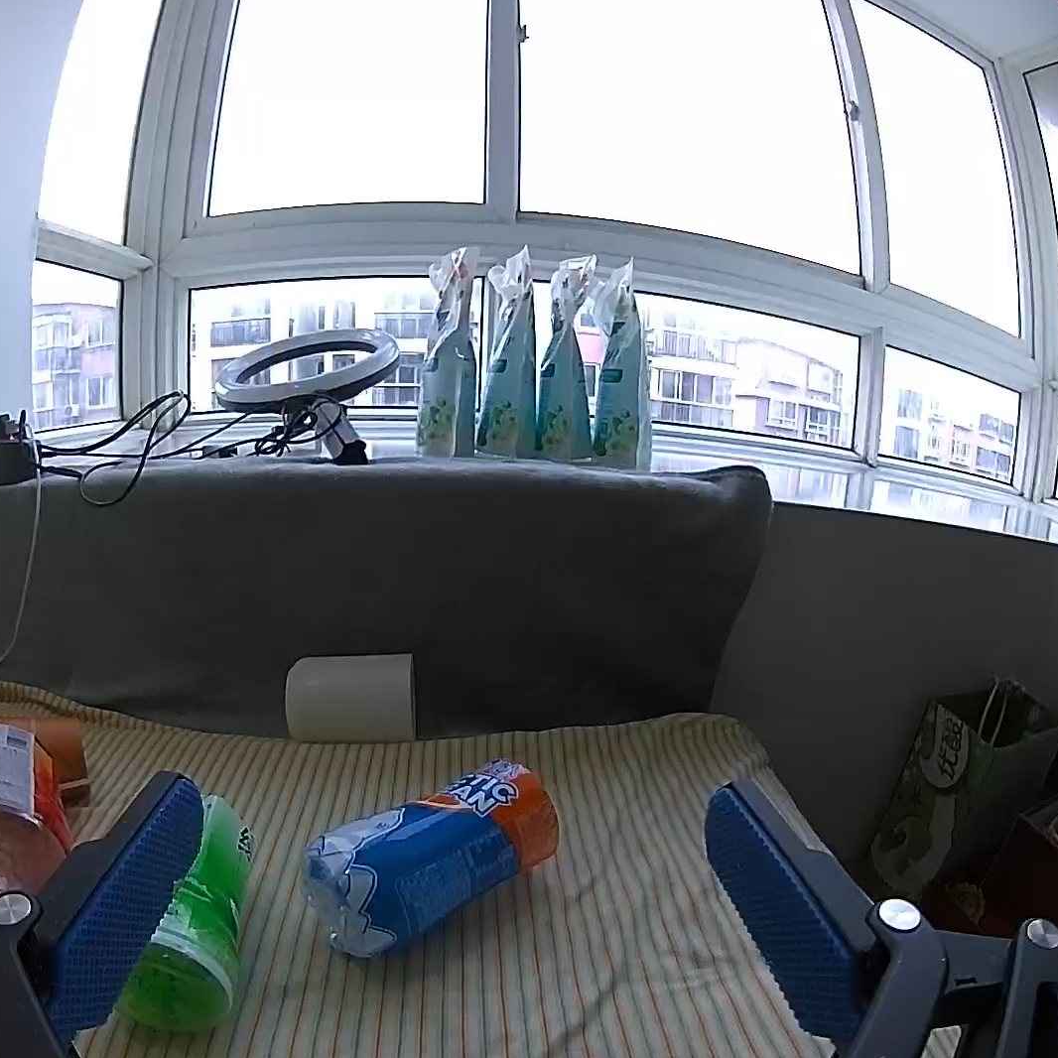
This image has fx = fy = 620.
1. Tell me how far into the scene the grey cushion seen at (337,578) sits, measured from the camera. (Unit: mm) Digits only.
478
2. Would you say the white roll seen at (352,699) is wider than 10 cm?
No
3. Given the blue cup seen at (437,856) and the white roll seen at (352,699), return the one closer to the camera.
blue cup
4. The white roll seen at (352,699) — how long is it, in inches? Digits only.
3.9
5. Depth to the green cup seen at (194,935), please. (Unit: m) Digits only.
0.209
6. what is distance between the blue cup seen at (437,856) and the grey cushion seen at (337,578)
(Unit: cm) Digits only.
26.6
